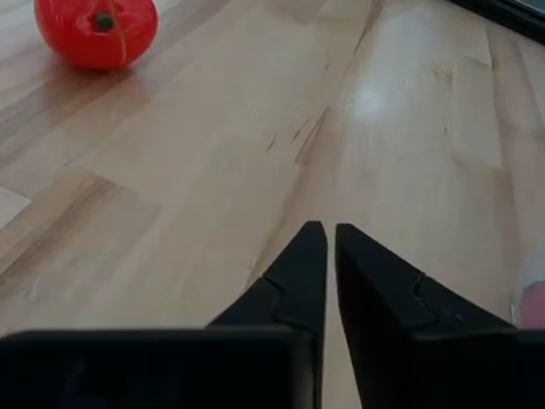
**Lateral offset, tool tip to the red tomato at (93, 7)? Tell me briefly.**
Should be 4.2 inches left.

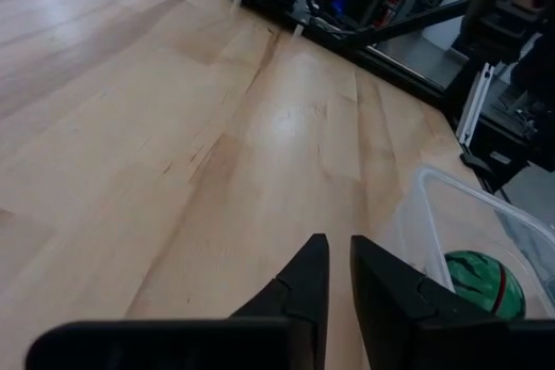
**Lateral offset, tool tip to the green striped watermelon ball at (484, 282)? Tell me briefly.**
Should be 3.5 inches right.

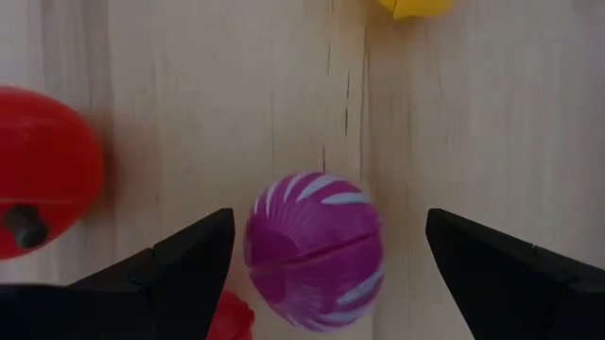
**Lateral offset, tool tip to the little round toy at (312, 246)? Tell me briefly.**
Should be 0.3 inches left.

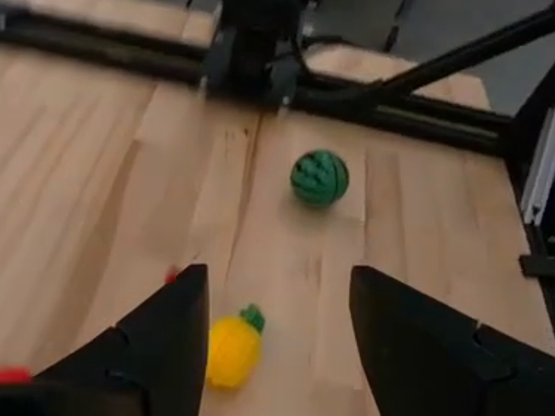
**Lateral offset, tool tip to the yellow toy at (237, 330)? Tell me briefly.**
Should be 0.5 inches left.

